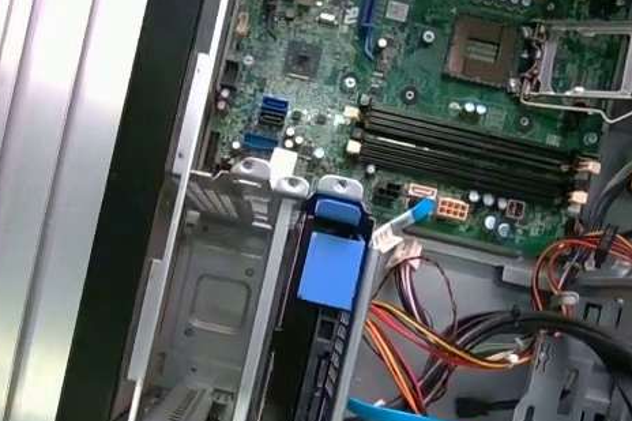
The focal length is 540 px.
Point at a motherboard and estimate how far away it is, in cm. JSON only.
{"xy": [386, 66], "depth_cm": 33.9}
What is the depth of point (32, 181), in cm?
36.5
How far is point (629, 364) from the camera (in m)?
0.252
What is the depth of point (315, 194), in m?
0.204
